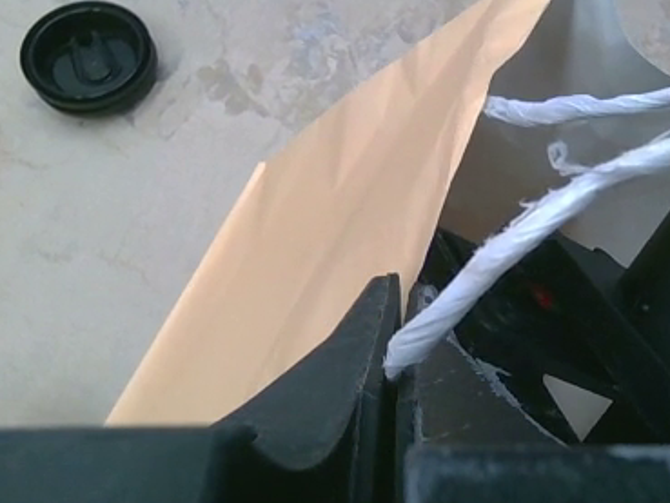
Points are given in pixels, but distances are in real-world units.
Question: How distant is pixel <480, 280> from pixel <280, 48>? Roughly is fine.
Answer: The distance is about 47 cm.

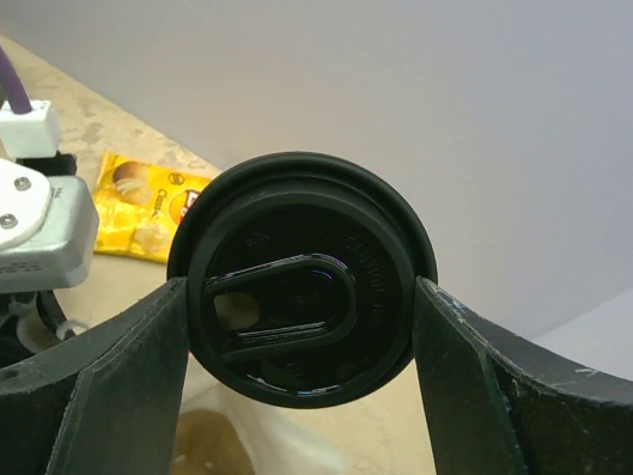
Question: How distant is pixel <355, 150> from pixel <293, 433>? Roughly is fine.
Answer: The distance is about 38 cm.

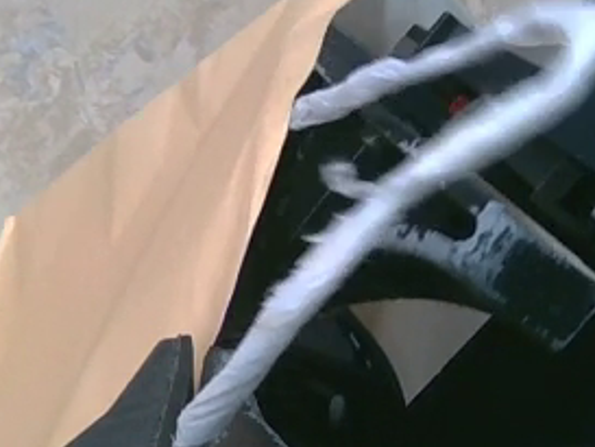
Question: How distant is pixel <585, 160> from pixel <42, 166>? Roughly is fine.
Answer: The distance is about 41 cm.

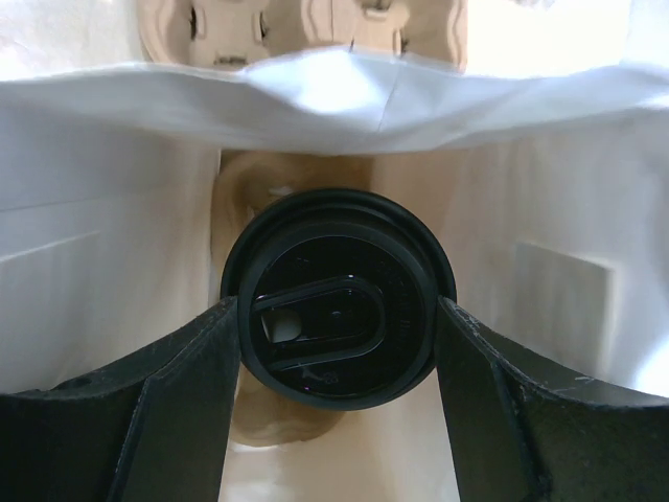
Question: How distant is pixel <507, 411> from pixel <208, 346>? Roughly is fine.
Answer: The distance is about 7 cm.

